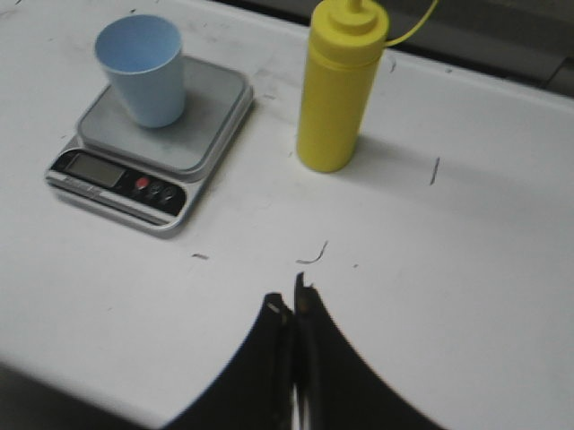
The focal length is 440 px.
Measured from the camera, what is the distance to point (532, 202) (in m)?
0.470

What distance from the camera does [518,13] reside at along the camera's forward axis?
0.481m

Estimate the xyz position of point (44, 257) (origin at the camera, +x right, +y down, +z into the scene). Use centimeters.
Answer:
(-22.2, 4.9, 41.2)

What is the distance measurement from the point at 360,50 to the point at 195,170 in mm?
189

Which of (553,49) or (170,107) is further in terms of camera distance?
(553,49)

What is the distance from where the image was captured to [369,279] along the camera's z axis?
0.416 m

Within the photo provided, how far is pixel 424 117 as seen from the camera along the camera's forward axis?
0.524 metres

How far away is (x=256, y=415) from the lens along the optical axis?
0.208 feet

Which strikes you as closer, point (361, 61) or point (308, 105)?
point (361, 61)

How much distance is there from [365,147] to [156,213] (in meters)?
0.238

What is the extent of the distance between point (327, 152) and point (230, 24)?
0.266 meters

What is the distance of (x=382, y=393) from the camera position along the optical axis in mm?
69

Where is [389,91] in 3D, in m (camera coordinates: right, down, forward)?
(0.129, -0.138, 0.543)

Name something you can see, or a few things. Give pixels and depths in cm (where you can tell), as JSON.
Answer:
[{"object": "scale", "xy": [153, 151], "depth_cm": 43.6}, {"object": "bottle", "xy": [339, 90], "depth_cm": 37.2}, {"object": "cup", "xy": [143, 67]}]

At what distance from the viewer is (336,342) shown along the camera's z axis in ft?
0.281

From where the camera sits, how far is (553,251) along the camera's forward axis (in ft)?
1.444

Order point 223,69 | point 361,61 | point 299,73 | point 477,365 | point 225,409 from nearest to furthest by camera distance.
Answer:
1. point 225,409
2. point 361,61
3. point 477,365
4. point 223,69
5. point 299,73

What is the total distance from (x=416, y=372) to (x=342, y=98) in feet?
0.786
